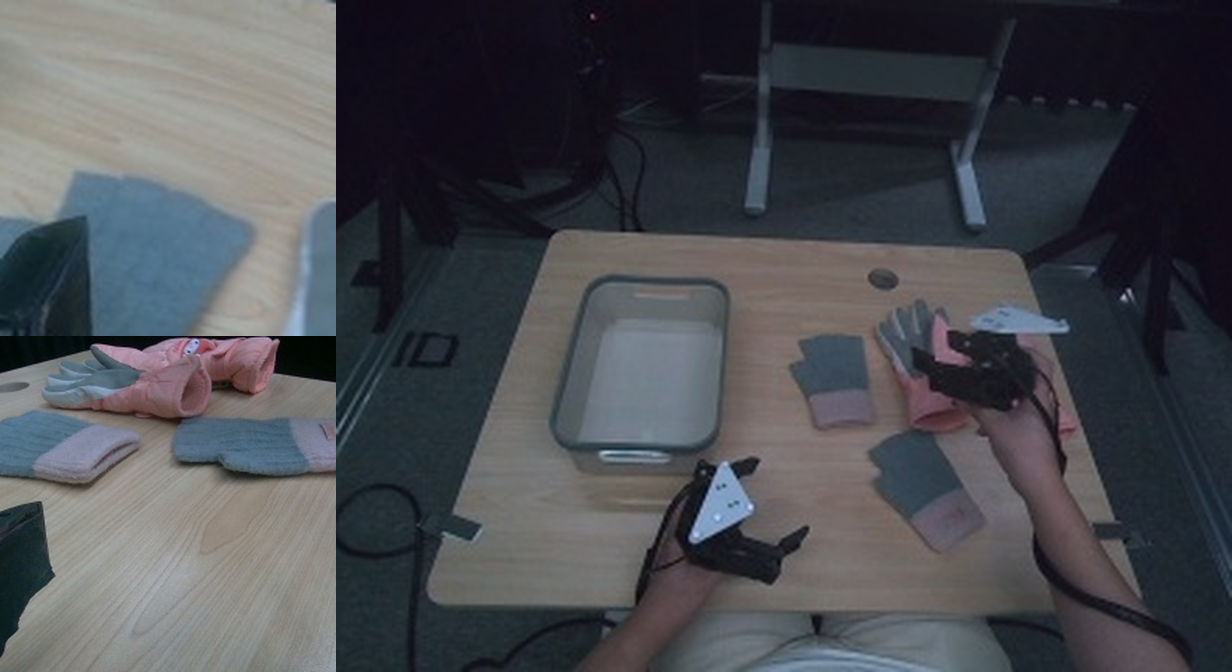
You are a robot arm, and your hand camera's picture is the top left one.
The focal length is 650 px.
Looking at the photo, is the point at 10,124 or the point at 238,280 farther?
the point at 10,124

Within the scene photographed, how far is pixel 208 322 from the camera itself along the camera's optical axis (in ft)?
0.886

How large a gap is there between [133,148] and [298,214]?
0.095 metres

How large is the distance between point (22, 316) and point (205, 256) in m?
0.219

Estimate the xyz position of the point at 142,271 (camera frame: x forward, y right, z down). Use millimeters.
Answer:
(277, -11, 45)

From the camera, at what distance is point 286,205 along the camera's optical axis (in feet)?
1.044

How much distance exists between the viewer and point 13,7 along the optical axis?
1.502 feet

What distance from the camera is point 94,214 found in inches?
11.99

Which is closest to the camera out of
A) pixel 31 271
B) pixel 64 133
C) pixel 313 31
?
pixel 31 271

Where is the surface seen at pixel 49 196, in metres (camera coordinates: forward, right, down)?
(0.327, -0.059, 0.015)

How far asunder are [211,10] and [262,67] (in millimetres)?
71

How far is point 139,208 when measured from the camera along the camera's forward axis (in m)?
0.306

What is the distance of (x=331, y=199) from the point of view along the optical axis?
32.1 centimetres

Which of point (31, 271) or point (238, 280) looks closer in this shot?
point (31, 271)

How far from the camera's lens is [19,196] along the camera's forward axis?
0.328 m

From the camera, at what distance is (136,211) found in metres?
0.305

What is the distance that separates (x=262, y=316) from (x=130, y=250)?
64 millimetres

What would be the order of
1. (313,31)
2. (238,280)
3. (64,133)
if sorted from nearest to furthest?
1. (238,280)
2. (64,133)
3. (313,31)

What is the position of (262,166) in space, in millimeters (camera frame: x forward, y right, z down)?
(339, 49, 0)

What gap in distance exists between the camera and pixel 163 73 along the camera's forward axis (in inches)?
15.74

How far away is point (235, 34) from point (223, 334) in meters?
0.225

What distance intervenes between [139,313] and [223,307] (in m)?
0.038
